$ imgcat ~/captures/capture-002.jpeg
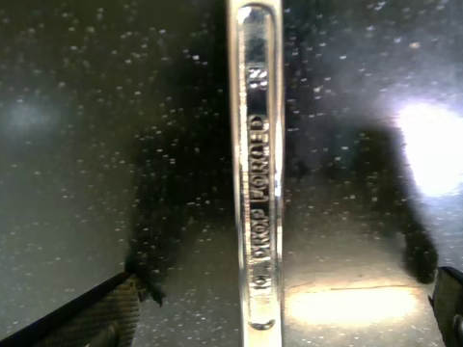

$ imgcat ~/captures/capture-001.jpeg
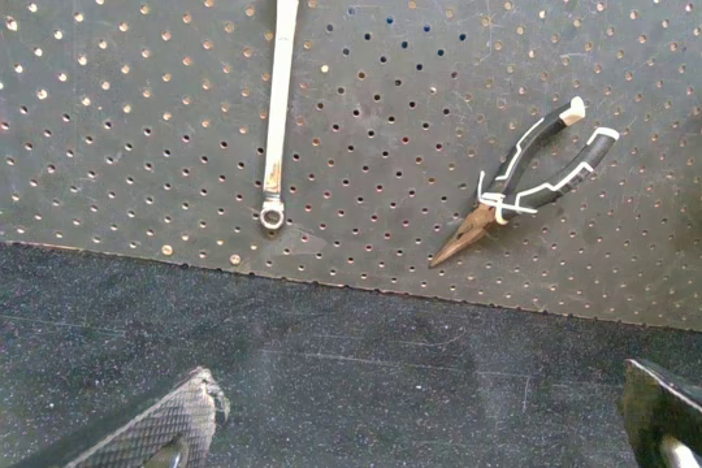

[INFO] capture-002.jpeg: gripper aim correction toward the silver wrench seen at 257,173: left: 1cm, up: 4cm
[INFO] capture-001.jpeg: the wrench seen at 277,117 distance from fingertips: 25cm
